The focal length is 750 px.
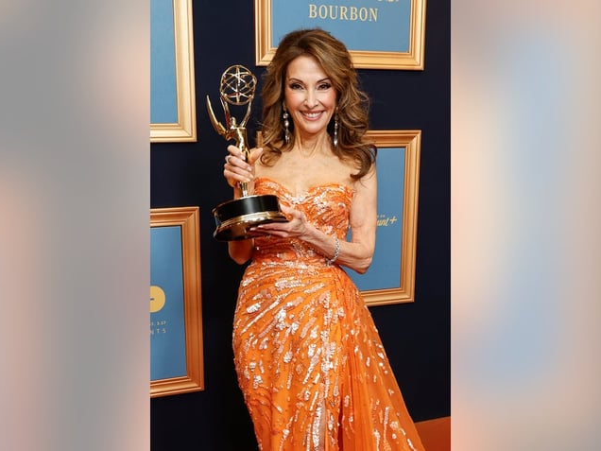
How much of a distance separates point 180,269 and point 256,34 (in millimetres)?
1048

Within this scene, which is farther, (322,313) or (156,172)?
(156,172)

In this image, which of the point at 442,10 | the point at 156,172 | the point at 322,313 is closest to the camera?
the point at 322,313

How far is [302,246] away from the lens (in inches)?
97.7

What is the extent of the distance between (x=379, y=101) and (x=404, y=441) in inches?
65.9

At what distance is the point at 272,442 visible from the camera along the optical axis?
2.43 m

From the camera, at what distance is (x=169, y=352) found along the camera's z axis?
319 centimetres

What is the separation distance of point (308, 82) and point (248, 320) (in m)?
0.81

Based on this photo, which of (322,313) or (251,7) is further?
(251,7)

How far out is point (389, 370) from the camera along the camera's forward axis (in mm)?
2650

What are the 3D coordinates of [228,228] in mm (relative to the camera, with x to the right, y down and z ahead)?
(-211, 8, 2189)

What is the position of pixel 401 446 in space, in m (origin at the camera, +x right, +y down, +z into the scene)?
(0.34, 0.75, 2.55)

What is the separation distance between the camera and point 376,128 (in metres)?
3.59

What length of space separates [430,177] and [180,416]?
1.68 meters

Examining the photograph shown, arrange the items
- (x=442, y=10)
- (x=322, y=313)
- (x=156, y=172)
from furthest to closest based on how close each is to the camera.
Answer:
(x=442, y=10) → (x=156, y=172) → (x=322, y=313)

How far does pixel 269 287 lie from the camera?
8.05ft

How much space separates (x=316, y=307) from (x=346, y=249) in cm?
23

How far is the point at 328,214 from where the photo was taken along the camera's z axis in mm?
2471

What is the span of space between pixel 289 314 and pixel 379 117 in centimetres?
149

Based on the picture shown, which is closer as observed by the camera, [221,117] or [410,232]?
[221,117]

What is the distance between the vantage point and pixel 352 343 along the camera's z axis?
8.15 feet

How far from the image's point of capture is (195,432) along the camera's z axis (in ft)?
10.7

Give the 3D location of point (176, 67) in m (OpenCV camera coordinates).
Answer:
(-0.50, -0.64, 3.05)
